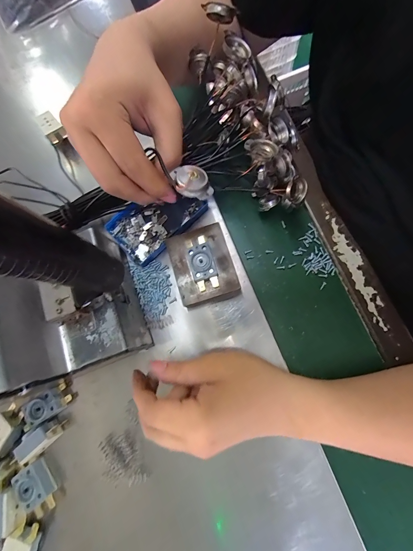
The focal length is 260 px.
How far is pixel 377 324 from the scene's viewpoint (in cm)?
30.4

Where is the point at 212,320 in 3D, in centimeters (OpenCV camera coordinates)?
(0.6, 4.9, 30.0)

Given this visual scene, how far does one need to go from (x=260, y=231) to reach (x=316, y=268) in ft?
0.268

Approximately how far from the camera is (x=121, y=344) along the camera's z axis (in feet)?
0.743

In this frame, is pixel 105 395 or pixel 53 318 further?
pixel 105 395

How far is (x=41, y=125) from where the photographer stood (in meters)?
0.338

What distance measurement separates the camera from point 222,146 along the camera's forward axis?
0.292 metres

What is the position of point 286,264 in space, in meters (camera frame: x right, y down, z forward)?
(0.097, -0.015, 0.324)

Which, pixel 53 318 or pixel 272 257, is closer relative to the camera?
pixel 53 318

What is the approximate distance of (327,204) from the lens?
0.331 m

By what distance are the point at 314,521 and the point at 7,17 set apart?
2.687 ft

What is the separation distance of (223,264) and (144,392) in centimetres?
14.2

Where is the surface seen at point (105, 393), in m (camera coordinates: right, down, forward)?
(-0.115, 0.134, 0.305)

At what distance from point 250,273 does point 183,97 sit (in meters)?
0.275

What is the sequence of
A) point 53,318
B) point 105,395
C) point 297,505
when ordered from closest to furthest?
point 53,318 < point 297,505 < point 105,395

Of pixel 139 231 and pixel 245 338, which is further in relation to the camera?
pixel 139 231

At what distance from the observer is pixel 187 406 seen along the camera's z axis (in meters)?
0.203

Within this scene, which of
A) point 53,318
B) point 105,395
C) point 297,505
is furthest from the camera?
point 105,395

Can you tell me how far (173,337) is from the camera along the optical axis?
0.301 metres

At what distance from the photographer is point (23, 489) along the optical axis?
0.276 metres

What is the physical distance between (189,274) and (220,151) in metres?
0.143

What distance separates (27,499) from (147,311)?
21.9 centimetres

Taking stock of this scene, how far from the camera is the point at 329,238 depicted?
325mm
